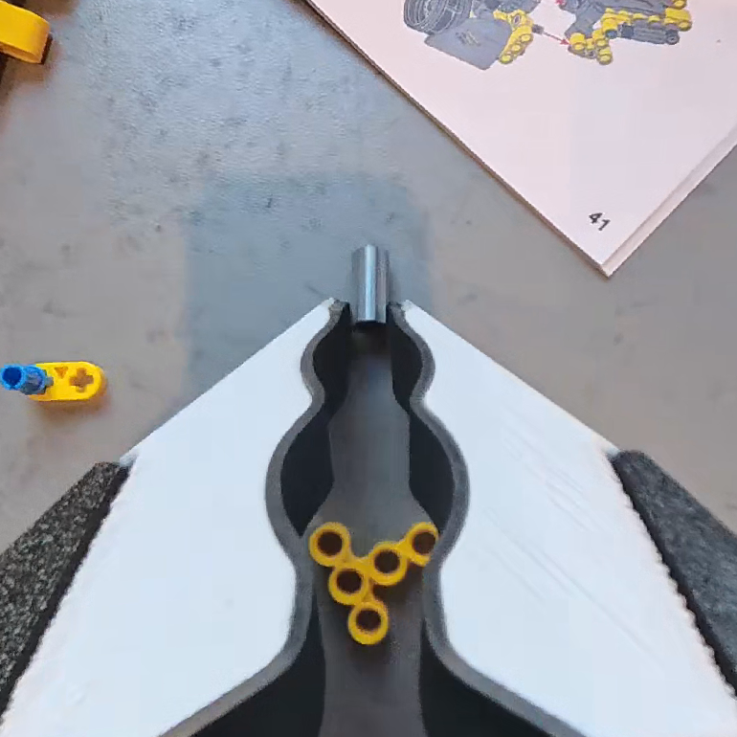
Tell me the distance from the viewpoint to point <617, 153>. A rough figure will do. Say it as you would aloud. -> Sixteen centimetres
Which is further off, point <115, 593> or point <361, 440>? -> Point <361, 440>
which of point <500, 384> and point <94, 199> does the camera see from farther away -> Point <94, 199>
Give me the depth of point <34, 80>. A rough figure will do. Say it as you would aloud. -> Sixteen centimetres
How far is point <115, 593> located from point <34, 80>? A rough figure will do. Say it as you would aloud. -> Thirteen centimetres
